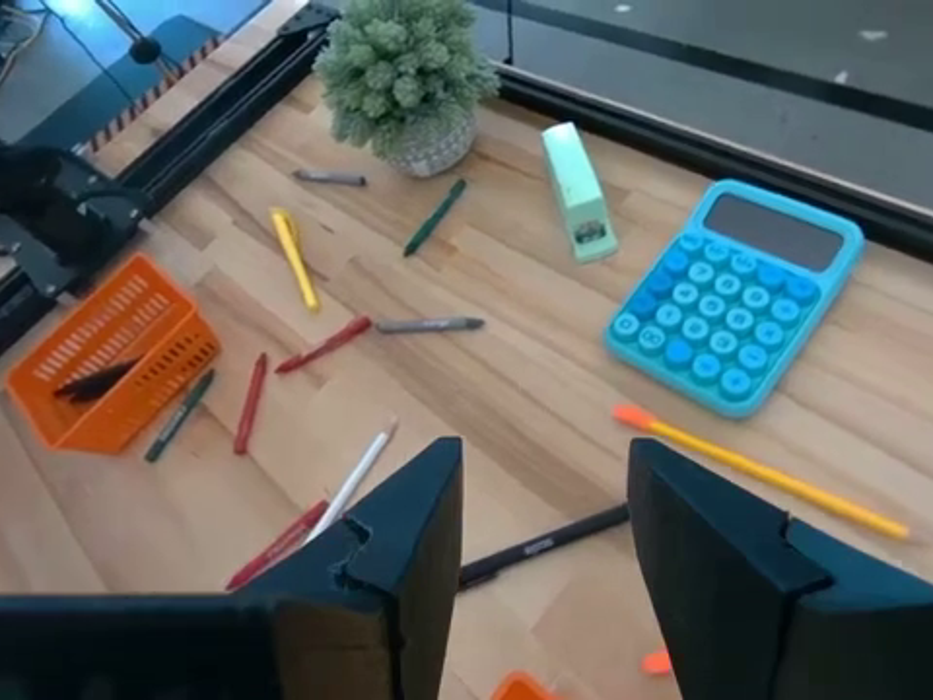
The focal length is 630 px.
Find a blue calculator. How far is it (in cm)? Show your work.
Location: (712, 327)
Edges: (671, 244), (805, 337)
Apparent size = √((805 - 671)² + (337 - 244)²) = 163 px
Physical size ≈ 11.0 cm
Distance = focal length · physical size / apparent size = 630 · 11.0 / 163 = 42.5 cm
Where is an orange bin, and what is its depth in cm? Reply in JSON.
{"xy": [137, 319], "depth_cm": 56.7}
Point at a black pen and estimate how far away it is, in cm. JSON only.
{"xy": [479, 572], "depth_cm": 38.4}
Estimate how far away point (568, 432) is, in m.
0.42
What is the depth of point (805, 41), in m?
1.71
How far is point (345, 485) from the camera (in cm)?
44.1
